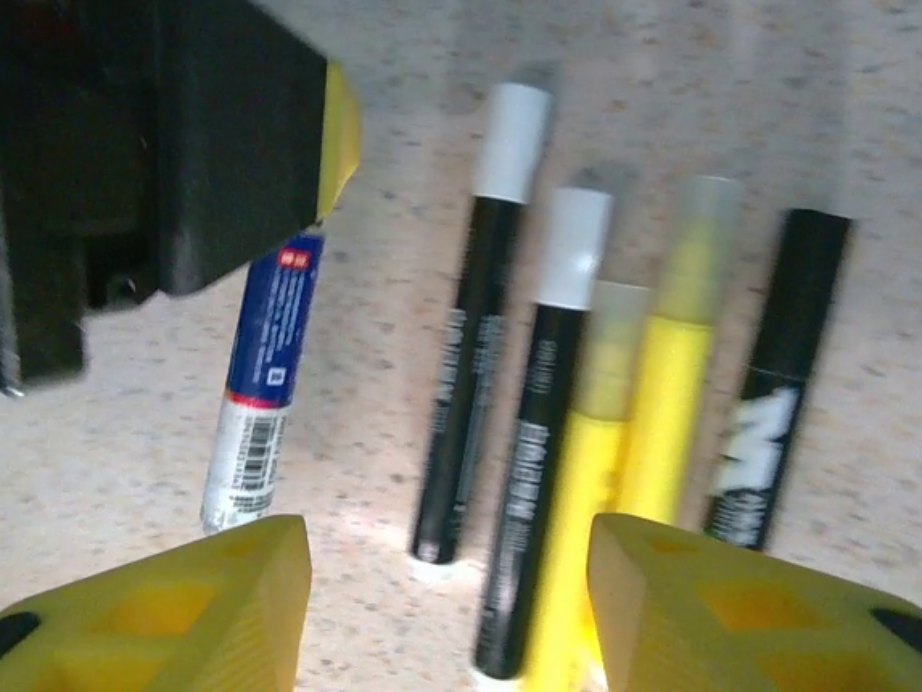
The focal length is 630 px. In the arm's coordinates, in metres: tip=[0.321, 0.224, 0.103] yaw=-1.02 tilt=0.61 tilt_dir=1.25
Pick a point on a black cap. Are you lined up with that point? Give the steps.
Black cap: pixel (813, 240)
Where the gripper would land if lowered vertically: (571, 441)
Gap right in the image ≈ 0.056 m
Gap up in the image ≈ 0.050 m
Image right, in the arm's axes = (cos(yaw), sin(yaw)) = (cos(-1.02), sin(-1.02)) = (0.523, -0.852)
Image up, in the arm's axes = (-sin(yaw), cos(yaw)) = (0.852, 0.523)
Move = gap right × image right + gap up × image up = 0.056 × (0.523, -0.852) + 0.050 × (0.852, 0.523) = (0.072, -0.022) m
Goal = tip + move = (0.321, 0.224) + (0.072, -0.022) = (0.393, 0.202) m
Length of the move = √(0.072² + (-0.022)²) = 0.075 m
Lined up (within 0.02 m)? 0.075 ≥ 0.02, so no
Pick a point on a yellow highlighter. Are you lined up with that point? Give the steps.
Yellow highlighter: pixel (555, 659)
Where the gripper would land if lowered vertically: (571, 441)
Gap right in the image ≈ -0.004 m
Gap up in the image ≈ -0.061 m
Image right, in the arm's axes = (cos(yaw), sin(yaw)) = (cos(-1.02), sin(-1.02)) = (0.523, -0.852)
Image up, in the arm's axes = (-sin(yaw), cos(yaw)) = (0.852, 0.523)
Move = gap right × image right + gap up × image up = -0.004 × (0.523, -0.852) + (-0.061) × (0.852, 0.523) = (-0.054, -0.028) m
Goal = tip + move = (0.321, 0.224) + (-0.054, -0.028) = (0.267, 0.196) m
Length of the move = √((-0.054)² + (-0.028)²) = 0.061 m
Lined up (within 0.02 m)? 0.061 ≥ 0.02, so no
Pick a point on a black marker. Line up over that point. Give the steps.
Black marker: pixel (749, 481)
Where the gripper would land if lowered vertically: (571, 441)
Gap right in the image ≈ 0.043 m
Gap up in the image ≈ -0.005 m
Image right, in the arm's axes = (cos(yaw), sin(yaw)) = (cos(-1.02), sin(-1.02)) = (0.523, -0.852)
Image up, in the arm's axes = (-sin(yaw), cos(yaw)) = (0.852, 0.523)
Move = gap right × image right + gap up × image up = 0.043 × (0.523, -0.852) + (-0.005) × (0.852, 0.523) = (0.018, -0.039) m
Goal = tip + move = (0.321, 0.224) + (0.018, -0.039) = (0.339, 0.185) m
Length of the move = √(0.018² + (-0.039)²) = 0.043 m
Already lined up (within 0.02 m)? 0.043 ≥ 0.02, so no
